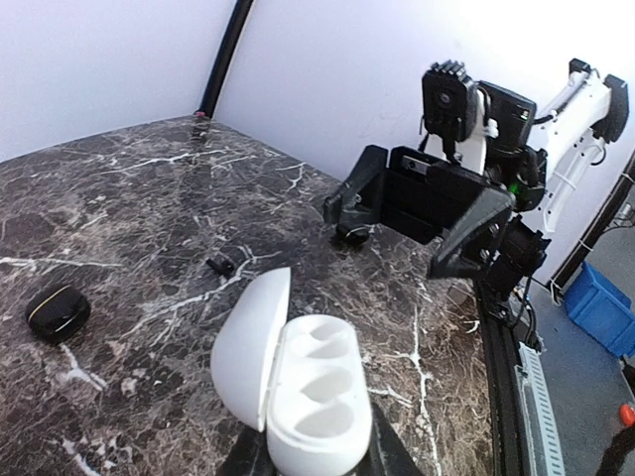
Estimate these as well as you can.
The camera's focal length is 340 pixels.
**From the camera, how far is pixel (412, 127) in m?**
0.71

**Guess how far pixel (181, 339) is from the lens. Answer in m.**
0.26

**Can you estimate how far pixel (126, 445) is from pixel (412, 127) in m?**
0.76

